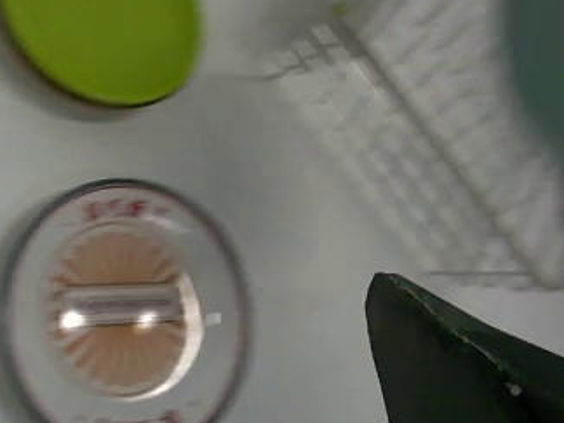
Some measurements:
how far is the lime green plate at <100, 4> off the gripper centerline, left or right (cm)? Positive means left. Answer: 5.2
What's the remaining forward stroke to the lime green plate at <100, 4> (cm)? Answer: 32.7
